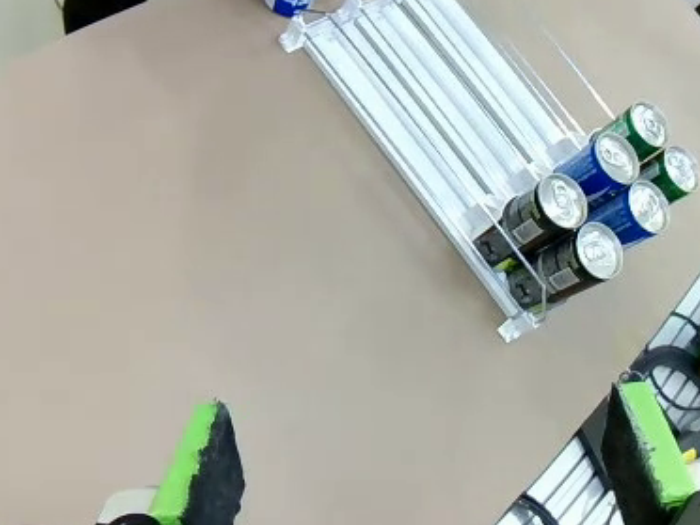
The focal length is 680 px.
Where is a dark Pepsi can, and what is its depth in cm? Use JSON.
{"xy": [636, 213], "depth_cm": 57.9}
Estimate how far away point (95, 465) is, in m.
0.469
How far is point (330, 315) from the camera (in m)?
0.588
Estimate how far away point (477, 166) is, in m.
0.698
